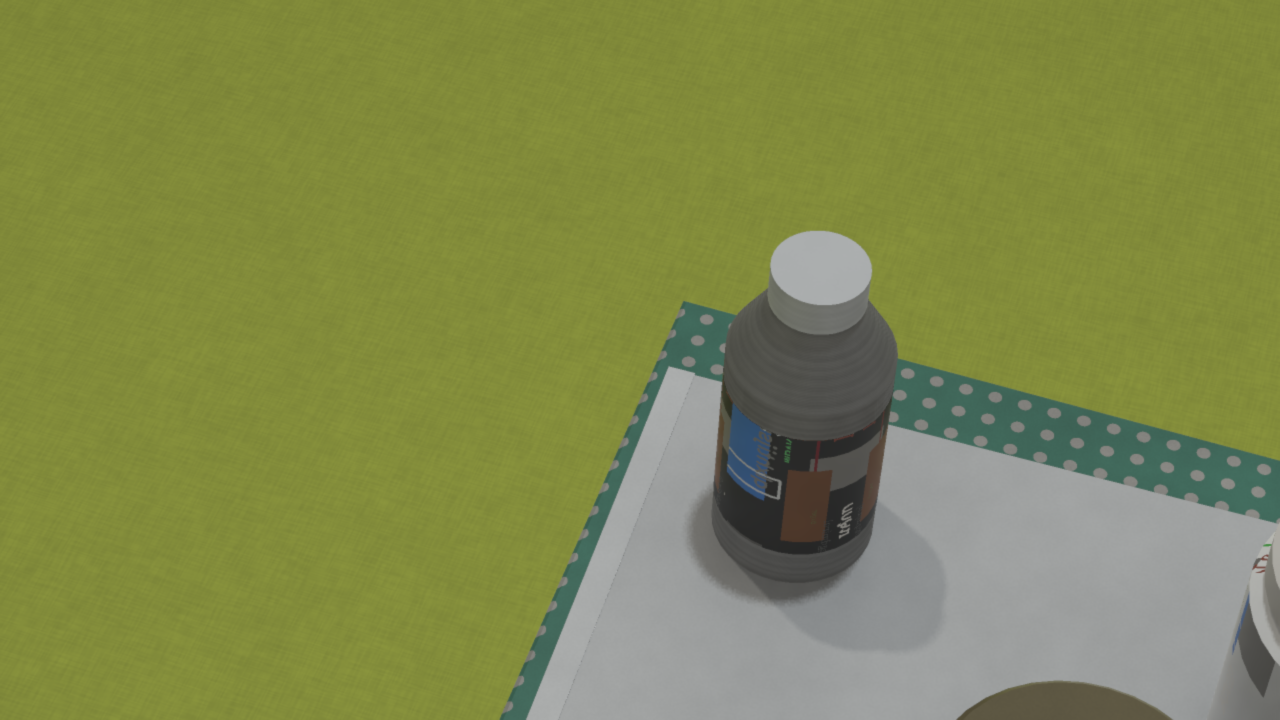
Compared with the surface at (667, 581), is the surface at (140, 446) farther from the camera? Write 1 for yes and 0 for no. 1
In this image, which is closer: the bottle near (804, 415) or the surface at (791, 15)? bottle near (804, 415)
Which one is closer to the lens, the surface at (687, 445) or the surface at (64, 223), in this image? surface at (687, 445)
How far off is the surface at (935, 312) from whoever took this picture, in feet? 7.7
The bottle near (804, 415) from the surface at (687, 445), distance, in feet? 0.3
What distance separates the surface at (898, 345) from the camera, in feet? 7.6
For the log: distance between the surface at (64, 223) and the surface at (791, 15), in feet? 2.1
